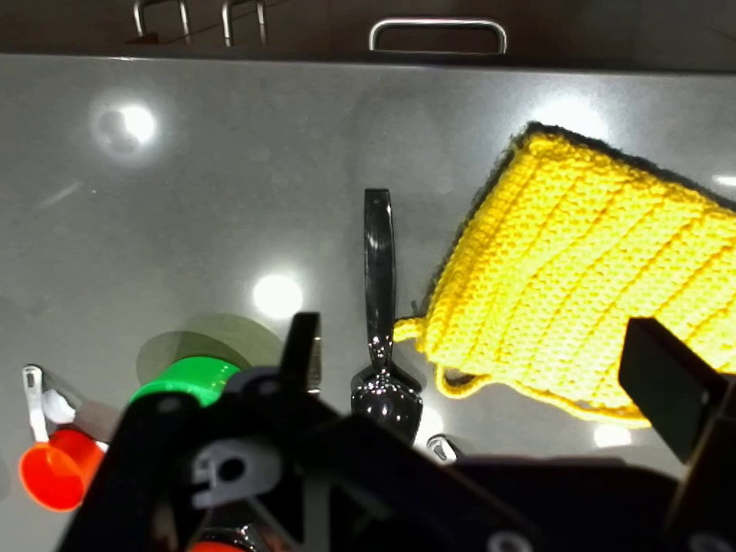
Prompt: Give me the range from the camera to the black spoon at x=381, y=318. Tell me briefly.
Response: 41.1 cm from the camera.

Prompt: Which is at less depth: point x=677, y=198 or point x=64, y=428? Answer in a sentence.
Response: Point x=677, y=198 sits closer.

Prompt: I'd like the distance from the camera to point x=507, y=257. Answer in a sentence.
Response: It's roughly 35.2 cm from the lens.

